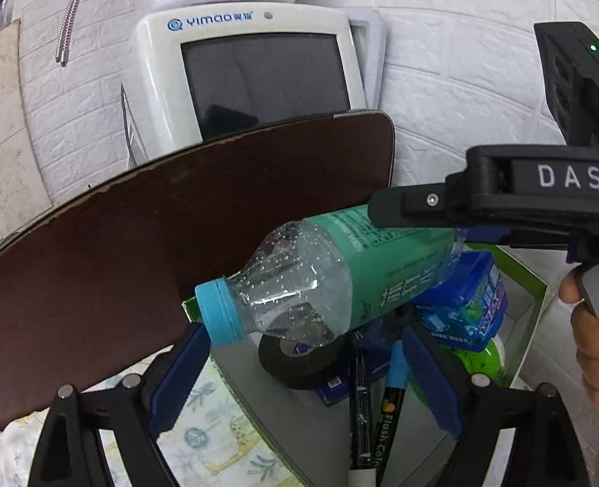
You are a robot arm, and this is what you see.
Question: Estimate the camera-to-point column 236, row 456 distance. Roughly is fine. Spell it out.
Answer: Fifteen centimetres

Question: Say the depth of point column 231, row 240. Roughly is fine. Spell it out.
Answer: Nineteen centimetres

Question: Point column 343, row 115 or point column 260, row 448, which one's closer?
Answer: Point column 260, row 448

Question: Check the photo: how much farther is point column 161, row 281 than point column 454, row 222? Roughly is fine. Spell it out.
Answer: Nine centimetres

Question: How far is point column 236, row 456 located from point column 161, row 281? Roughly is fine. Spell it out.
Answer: Fourteen centimetres

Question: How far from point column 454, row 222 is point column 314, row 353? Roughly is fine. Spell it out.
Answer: Fourteen centimetres

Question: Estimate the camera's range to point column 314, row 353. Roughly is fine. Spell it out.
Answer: Eighteen centimetres

